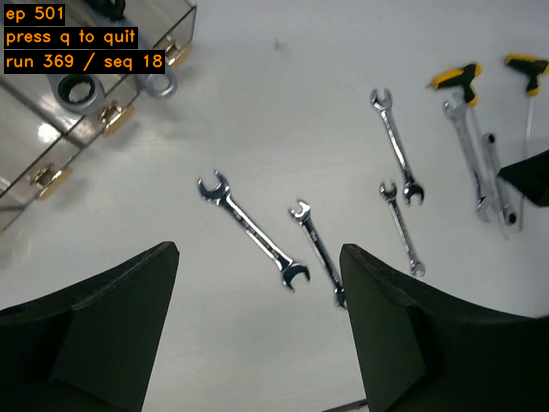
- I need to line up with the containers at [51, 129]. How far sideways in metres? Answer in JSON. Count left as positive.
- {"left_m": 0.205}
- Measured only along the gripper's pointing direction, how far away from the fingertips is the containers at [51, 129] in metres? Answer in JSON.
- {"result_m": 0.179}
